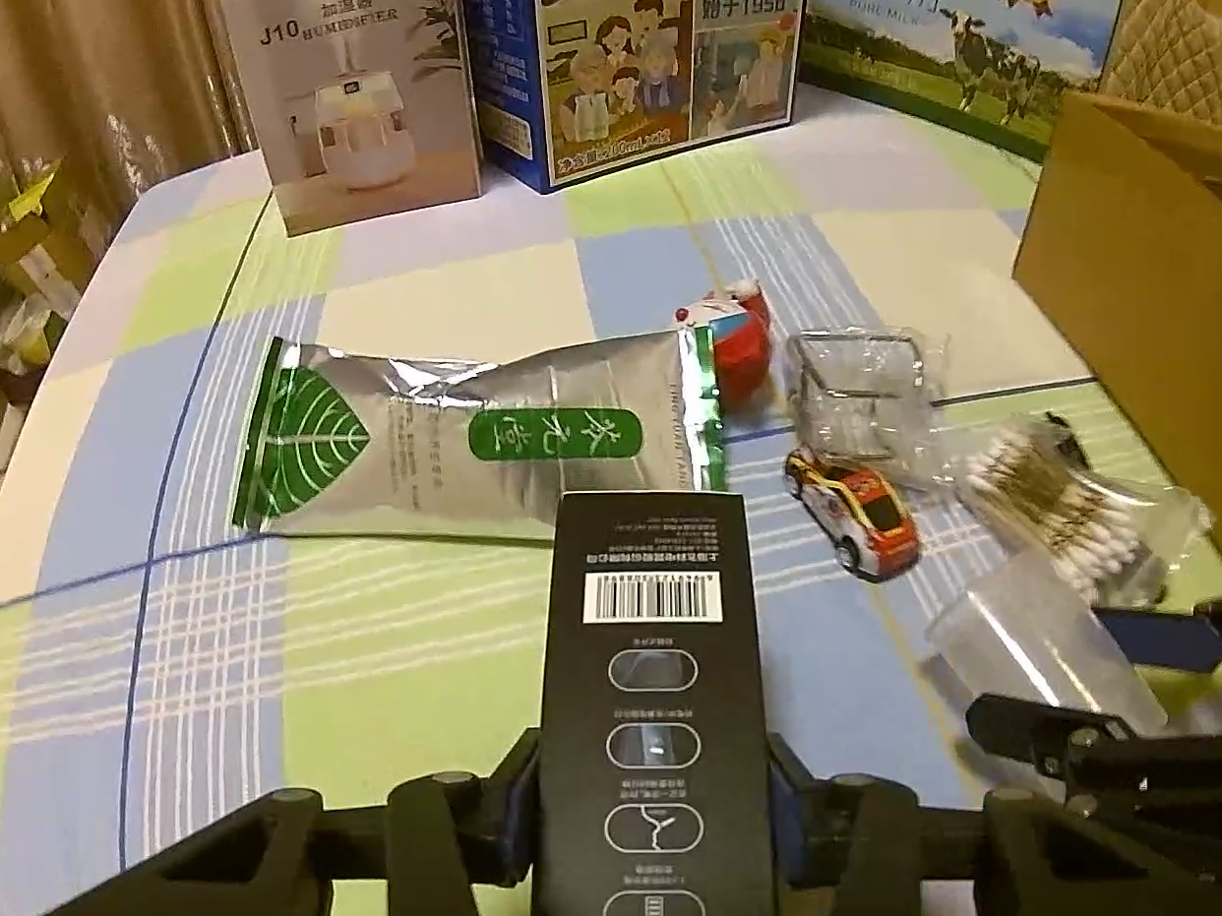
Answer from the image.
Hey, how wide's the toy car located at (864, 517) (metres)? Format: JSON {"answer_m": 0.029}
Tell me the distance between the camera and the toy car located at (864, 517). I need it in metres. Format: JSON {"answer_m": 0.256}
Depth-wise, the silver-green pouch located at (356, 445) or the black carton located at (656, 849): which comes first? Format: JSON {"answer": "black carton"}
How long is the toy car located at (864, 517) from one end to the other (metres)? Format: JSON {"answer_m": 0.052}
